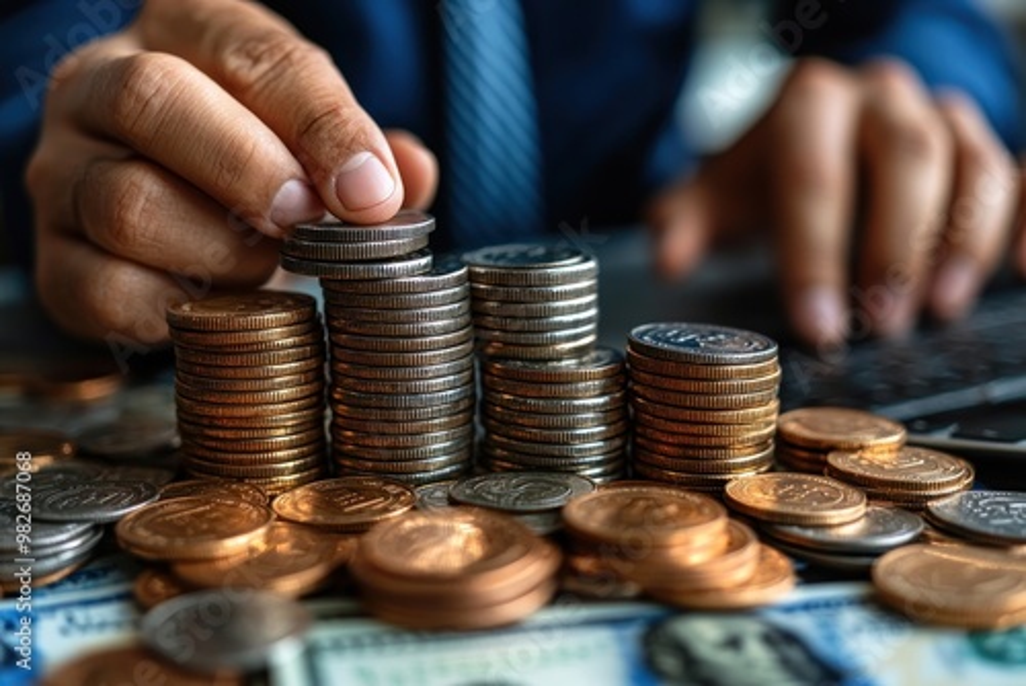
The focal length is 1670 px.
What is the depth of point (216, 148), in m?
0.28
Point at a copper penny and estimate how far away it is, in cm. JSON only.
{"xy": [191, 528], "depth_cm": 25.2}
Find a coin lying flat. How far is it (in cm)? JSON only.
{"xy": [226, 629], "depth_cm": 22.6}
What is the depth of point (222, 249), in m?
0.29
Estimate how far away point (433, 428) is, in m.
0.27
